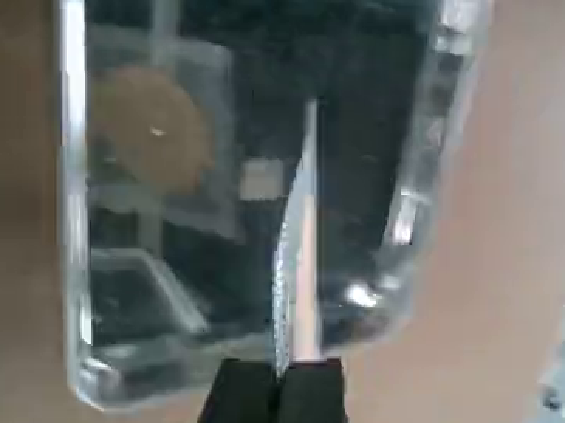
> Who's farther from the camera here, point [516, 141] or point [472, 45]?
point [516, 141]
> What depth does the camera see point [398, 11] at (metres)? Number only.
0.301
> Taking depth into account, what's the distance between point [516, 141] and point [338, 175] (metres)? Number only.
0.138
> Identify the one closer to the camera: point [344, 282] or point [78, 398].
point [78, 398]
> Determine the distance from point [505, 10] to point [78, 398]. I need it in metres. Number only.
0.315
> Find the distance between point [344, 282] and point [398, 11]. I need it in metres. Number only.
0.164
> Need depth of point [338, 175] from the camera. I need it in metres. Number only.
0.331
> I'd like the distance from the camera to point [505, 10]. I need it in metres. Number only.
0.333
